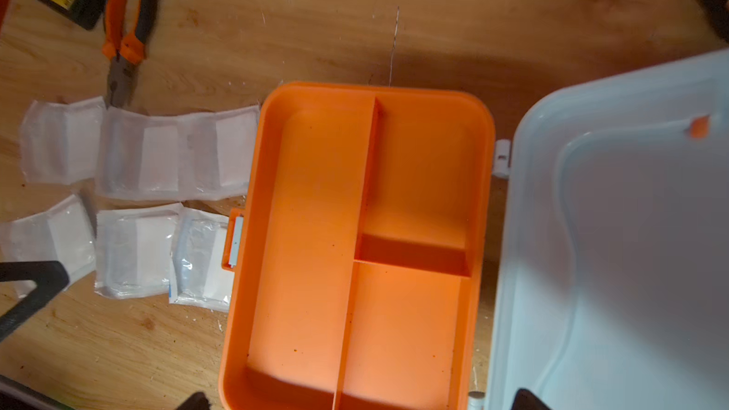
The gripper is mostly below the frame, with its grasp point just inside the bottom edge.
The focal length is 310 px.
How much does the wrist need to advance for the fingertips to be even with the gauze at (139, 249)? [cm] 24.9 centimeters
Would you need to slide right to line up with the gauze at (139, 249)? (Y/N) N
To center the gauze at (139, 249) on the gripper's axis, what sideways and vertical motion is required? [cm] left: 26.1 centimeters, down: 9.1 centimeters
